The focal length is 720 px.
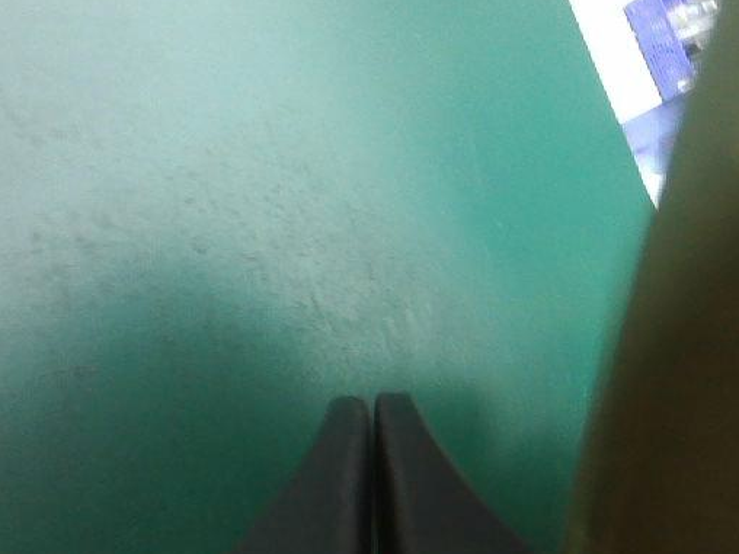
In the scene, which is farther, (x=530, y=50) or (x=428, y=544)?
(x=530, y=50)

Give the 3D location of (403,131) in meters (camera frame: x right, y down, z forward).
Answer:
(0.025, -0.108, 0.532)

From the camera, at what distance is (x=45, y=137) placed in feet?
1.08

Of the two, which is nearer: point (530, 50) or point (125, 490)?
point (125, 490)

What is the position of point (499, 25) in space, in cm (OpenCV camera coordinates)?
(12.6, -24.4, 69.3)

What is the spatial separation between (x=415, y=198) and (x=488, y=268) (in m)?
0.09

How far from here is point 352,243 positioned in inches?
17.96

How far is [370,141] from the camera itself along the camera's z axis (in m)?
0.50

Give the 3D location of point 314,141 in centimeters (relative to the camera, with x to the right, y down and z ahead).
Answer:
(-3.5, -8.7, 45.7)

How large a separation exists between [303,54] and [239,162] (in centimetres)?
10.8

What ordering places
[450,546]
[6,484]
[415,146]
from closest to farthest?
[450,546], [6,484], [415,146]

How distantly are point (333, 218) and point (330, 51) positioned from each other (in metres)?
0.13

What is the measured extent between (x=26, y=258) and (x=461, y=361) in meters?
0.29

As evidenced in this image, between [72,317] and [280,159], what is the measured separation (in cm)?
16.5

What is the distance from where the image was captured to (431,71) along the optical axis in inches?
22.91

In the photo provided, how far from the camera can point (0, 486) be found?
10.92 inches

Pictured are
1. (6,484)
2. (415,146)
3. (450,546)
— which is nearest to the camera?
(450,546)

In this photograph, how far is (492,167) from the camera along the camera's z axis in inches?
23.87

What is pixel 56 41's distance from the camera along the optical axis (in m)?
0.35

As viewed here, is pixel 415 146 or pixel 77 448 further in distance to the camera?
pixel 415 146

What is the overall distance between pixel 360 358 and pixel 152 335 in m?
0.14

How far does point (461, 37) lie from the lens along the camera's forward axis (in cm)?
63.4

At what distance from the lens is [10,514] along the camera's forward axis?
0.28m
